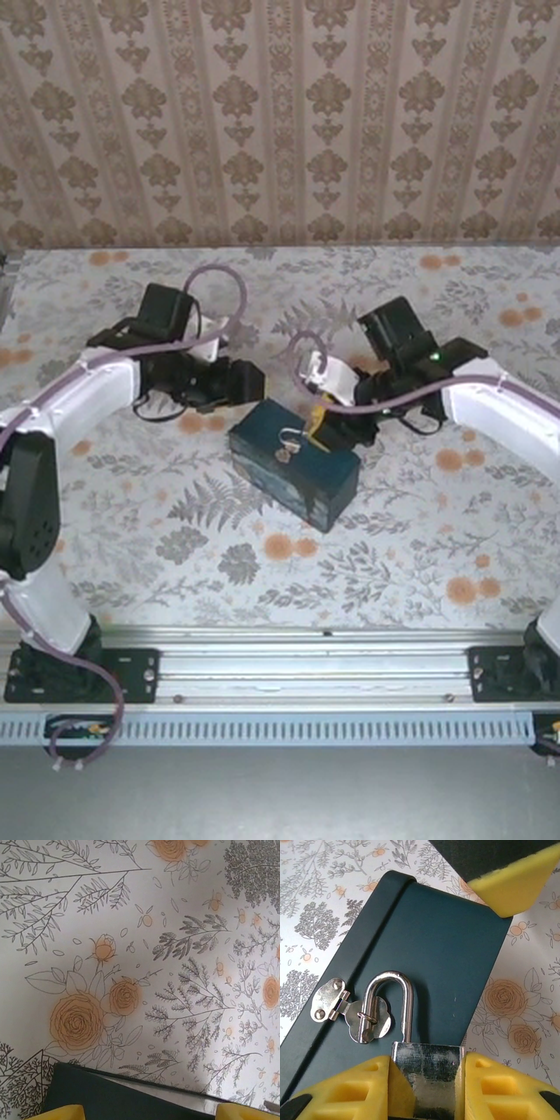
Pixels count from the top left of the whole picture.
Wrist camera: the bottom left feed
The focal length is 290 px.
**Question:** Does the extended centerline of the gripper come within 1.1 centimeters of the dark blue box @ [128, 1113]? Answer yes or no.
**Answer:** No

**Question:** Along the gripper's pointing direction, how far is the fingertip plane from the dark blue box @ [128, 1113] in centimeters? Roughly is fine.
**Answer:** 2 centimeters

